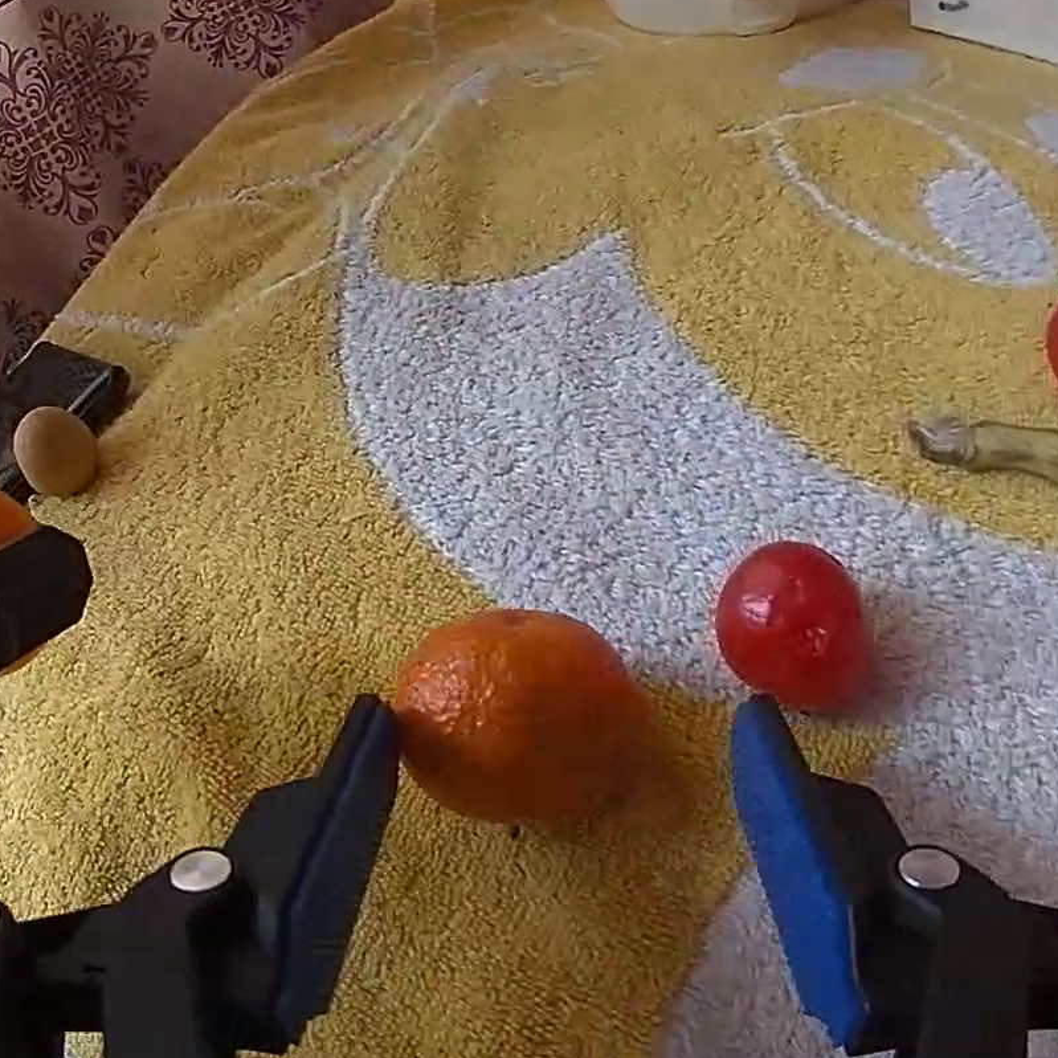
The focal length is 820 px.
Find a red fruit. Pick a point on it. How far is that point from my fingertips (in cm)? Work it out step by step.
Where the fingertips would meet: at (563, 736), depth ≈ 12.9 cm
Red fruit: at (791, 626), depth ≈ 12.8 cm
Forward = object depth − fingertip depth = 12.8 − 12.9 = -0.1 cm
Right of the fingertips ≈ 3.7 cm
Down from the fingertips ≈ -1.8 cm
Total distance = √(forward² + right² + down²) = √((-0.1)² + 3.7² + (-1.8)²) = 4.1 cm
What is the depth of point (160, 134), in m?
0.59
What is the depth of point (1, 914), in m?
0.06
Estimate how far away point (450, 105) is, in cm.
30.3
